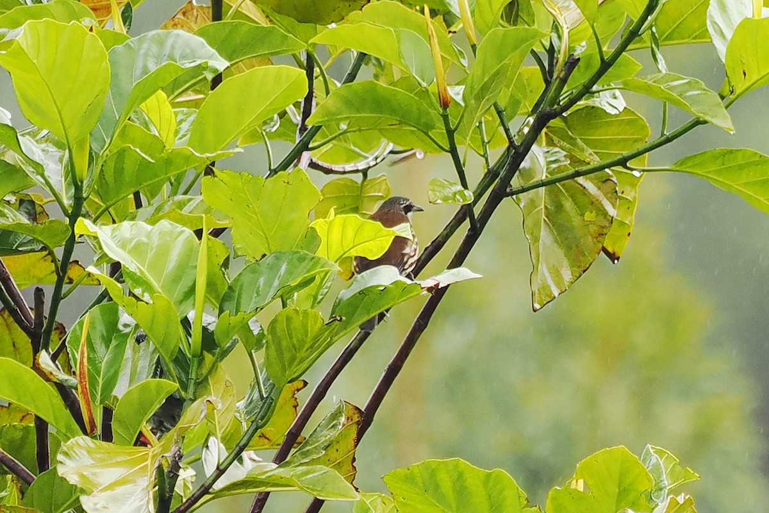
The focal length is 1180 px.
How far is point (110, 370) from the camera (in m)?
1.041
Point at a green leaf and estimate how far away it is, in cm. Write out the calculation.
Location: (562, 223)
Endpoints: (554, 298), (596, 109)
Size in the image = √((596 − 554)² + (298 − 109)²) = 194 px
Real size ≈ 21.9 cm
Depth = focal length × real size / size in the image = 1180 × 21.9 / 194 = 133.2 cm
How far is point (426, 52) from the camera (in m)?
1.140
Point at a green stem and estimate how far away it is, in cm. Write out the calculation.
Location: (612, 161)
Endpoints: (507, 195), (705, 122)
Size in the image = √((705 − 507)² + (195 − 122)²) = 211 px
Real size ≈ 20.7 cm
Depth = focal length × real size / size in the image = 1180 × 20.7 / 211 = 115.8 cm
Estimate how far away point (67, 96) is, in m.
0.971
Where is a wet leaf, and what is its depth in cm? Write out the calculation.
Location: (262, 209)
Endpoints: (204, 195), (308, 220)
Size in the image = √((308 − 204)² + (220 − 195)²) = 107 px
Real size ≈ 9.4 cm
Depth = focal length × real size / size in the image = 1180 × 9.4 / 107 = 103.7 cm
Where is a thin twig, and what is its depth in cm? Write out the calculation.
Location: (316, 127)
Endpoints: (272, 176), (364, 54)
Size in the image = √((364 − 272)² + (176 − 54)²) = 153 px
Real size ≈ 16.7 cm
Depth = focal length × real size / size in the image = 1180 × 16.7 / 153 = 128.8 cm
